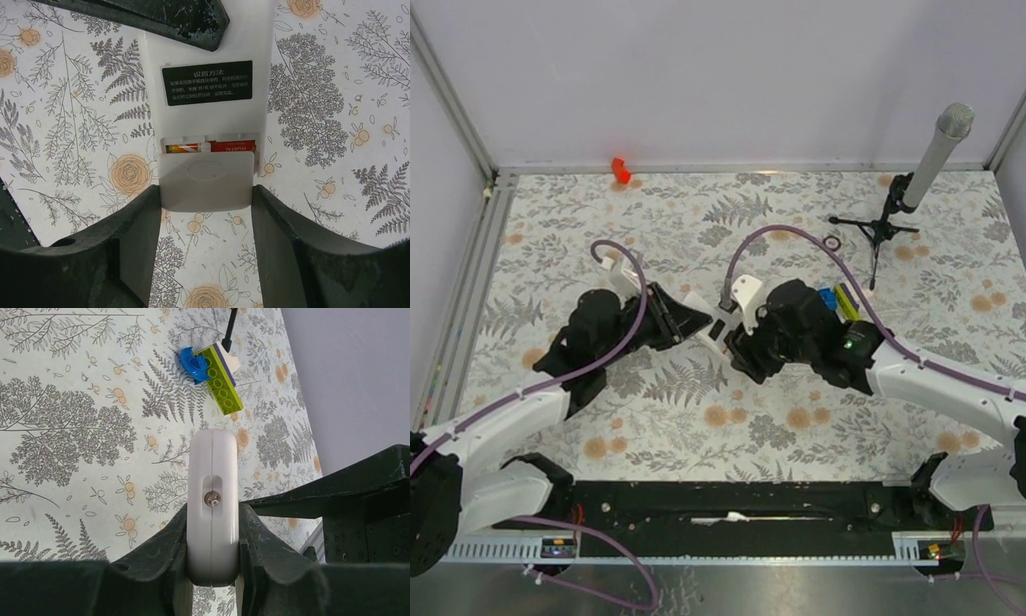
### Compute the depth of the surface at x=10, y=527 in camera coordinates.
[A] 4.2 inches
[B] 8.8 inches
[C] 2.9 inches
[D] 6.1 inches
B

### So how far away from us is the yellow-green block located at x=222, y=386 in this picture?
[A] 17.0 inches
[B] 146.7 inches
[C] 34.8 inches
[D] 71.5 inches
A

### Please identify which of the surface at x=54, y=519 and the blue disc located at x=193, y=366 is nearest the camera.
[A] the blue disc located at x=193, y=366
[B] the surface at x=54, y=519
B

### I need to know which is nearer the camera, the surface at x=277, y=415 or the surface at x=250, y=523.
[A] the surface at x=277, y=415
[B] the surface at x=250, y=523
B

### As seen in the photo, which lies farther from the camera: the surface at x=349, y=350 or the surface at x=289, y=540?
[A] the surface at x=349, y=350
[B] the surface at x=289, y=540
A

